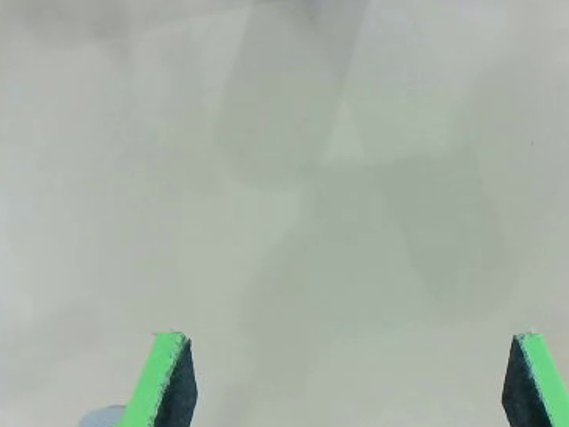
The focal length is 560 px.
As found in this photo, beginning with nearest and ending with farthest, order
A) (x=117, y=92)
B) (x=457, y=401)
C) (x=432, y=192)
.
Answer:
(x=117, y=92)
(x=432, y=192)
(x=457, y=401)

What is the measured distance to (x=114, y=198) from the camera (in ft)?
0.897

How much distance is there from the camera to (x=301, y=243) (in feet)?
0.934

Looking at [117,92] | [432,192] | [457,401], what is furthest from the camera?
[457,401]

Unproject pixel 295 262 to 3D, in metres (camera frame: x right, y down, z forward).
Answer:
(0.005, 0.025, 0.286)

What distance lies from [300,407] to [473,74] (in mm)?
204

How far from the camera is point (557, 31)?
27.2 cm

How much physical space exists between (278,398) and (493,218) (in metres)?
0.154

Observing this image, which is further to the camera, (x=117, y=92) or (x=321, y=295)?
(x=321, y=295)

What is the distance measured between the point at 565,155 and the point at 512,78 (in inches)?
2.14

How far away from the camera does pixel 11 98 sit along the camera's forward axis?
0.260m

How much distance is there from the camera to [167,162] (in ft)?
0.892

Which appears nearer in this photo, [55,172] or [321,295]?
[55,172]

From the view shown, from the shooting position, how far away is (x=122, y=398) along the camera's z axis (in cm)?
29.4

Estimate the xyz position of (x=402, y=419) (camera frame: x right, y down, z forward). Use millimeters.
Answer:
(67, 121, 309)

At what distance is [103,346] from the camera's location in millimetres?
288

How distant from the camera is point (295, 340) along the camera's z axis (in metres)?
0.294

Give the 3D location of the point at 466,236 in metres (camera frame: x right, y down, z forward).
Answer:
(0.097, 0.012, 0.290)

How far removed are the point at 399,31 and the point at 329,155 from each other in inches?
2.82

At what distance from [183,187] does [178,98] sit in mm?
43

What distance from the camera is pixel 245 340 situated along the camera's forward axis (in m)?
0.292

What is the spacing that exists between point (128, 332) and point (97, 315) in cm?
1.9
